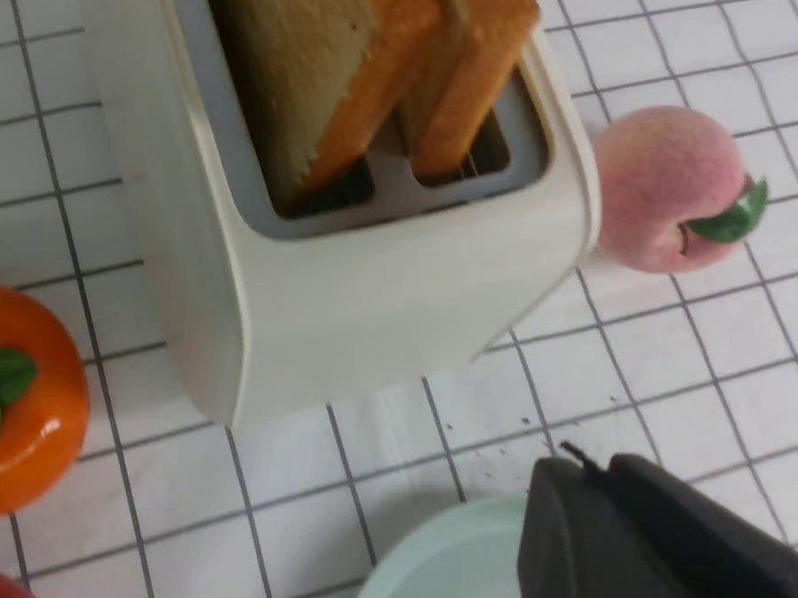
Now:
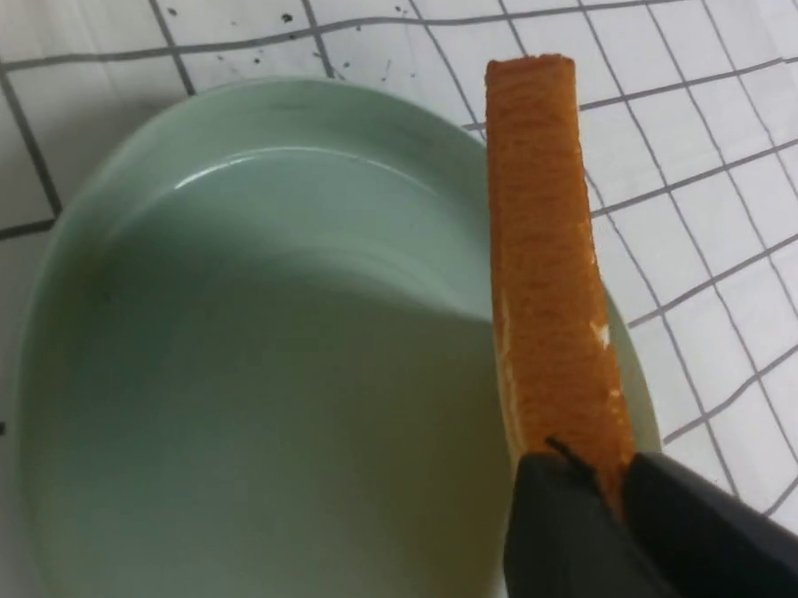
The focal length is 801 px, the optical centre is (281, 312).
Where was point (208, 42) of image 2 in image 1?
[470, 444]
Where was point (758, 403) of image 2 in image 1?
out of view
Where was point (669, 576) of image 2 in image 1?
on the gripper
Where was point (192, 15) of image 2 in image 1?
[461, 427]
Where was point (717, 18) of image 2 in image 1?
out of view
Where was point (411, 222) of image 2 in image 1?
hidden
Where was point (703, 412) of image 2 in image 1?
out of view
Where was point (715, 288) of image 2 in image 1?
out of view
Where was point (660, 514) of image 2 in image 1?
on the gripper
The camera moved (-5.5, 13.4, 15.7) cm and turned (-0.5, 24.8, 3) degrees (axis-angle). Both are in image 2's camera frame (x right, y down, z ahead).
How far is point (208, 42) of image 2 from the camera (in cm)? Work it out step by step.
In image 1: (470, 444)
Lens distortion: small
Corrected for the turn = (470, 444) rotated by (0.5, -24.8, -3) degrees = (124, 435)
Disparity in y = 435 - 42 = 393 px
Pixels from centre = 435 - 312 = 123 px
Depth = (focal length * move down - pixels from centre * move ahead) / disparity = (801 * 13.4 - 123 * 15.7) / 393 = (10733.4 - 1931.1) / 393 = 8802.3 / 393 = 22.4 cm
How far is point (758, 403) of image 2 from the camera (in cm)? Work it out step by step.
In image 1: out of view, so can't triangulate
Depth ~ 31.1 cm
